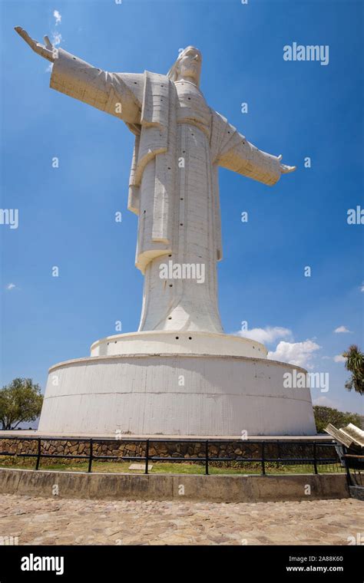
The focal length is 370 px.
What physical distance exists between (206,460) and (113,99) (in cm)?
1976

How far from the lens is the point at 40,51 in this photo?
18.9m

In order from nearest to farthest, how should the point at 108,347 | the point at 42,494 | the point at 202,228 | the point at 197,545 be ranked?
1. the point at 197,545
2. the point at 42,494
3. the point at 108,347
4. the point at 202,228

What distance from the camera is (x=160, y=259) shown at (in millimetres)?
19328

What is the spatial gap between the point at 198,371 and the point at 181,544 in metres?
8.31

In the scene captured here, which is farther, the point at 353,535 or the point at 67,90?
the point at 67,90

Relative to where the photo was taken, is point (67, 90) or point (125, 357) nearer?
point (125, 357)

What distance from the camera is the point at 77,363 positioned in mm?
15188

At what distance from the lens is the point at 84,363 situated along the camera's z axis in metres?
14.9

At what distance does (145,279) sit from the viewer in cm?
2002

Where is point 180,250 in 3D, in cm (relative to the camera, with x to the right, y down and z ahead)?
(-6, -215, 1941)

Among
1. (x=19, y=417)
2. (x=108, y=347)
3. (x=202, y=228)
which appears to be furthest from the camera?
(x=19, y=417)

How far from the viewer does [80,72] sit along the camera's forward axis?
1977 cm

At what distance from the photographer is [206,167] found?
21.9m

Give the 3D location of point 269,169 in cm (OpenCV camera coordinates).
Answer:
(619, -857, 2616)

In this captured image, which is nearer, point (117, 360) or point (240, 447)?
point (240, 447)

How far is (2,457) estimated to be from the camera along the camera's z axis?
11.9m

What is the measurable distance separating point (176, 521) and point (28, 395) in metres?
41.6

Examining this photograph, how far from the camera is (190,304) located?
59.7ft

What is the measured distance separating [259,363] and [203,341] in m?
2.63

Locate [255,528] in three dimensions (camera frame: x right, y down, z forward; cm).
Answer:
(118, 382, 600)

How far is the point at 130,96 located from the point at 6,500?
66.6 feet

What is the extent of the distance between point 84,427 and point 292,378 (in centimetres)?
865
